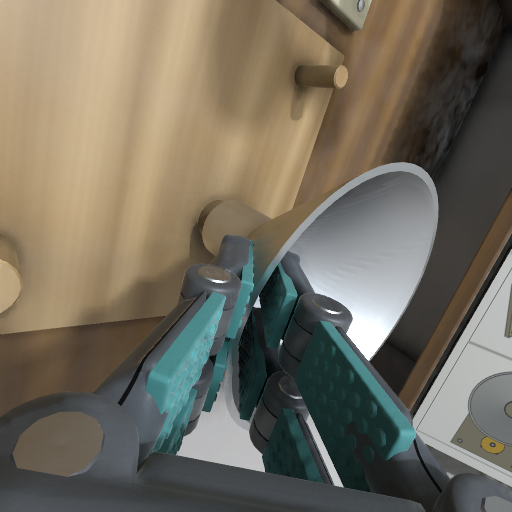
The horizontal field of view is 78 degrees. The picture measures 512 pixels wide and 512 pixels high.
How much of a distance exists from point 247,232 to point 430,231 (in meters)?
0.106

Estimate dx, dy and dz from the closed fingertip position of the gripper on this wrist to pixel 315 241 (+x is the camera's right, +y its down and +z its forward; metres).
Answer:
(0.043, -0.032, 0.081)

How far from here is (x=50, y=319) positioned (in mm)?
201

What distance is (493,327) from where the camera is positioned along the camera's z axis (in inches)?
10.27

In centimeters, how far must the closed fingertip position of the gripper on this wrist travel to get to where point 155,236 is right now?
12.1

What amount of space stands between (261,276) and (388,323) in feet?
0.471

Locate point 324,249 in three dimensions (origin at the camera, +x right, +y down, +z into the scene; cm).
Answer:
(4.5, -0.4, 21.0)

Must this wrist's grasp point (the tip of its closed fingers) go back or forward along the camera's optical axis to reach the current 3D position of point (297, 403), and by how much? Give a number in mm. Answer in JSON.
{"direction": "back", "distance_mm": 34}

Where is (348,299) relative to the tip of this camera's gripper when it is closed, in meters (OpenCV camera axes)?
(0.067, 0.007, 0.089)

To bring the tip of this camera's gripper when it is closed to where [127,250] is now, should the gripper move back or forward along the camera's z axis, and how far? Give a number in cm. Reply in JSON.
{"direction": "forward", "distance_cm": 8.6}

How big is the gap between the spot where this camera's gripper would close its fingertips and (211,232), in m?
0.098

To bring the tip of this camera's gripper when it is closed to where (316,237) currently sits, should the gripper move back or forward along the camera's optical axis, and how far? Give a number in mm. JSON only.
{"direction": "forward", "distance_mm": 79}

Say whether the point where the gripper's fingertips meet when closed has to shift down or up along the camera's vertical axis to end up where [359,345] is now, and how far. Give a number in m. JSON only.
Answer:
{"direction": "down", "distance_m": 0.038}

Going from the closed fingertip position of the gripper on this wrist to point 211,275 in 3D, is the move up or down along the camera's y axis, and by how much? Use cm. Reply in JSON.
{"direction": "up", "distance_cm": 1.7}

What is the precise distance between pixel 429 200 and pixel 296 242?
0.082 meters

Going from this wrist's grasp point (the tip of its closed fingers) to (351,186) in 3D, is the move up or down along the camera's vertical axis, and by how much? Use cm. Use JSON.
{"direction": "up", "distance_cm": 4.7}

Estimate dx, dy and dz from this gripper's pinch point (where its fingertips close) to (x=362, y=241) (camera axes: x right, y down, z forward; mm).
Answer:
(71, -32, 71)

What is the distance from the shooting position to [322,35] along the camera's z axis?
0.797 ft

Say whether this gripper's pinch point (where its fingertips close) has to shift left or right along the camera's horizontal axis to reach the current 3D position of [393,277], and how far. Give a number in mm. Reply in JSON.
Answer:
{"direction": "right", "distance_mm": 94}

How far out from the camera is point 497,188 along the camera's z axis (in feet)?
1.367
